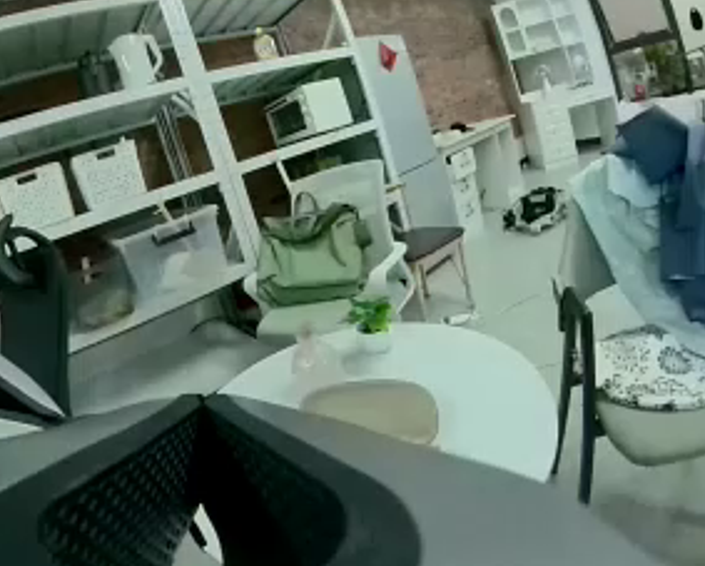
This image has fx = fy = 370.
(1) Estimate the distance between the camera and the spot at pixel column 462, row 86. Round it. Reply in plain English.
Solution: Around 367 cm.
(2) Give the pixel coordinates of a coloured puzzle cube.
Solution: I don't see the coloured puzzle cube anywhere in the frame.
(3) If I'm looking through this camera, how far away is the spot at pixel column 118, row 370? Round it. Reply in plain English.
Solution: The depth is 169 cm.
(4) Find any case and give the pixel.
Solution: column 372, row 412
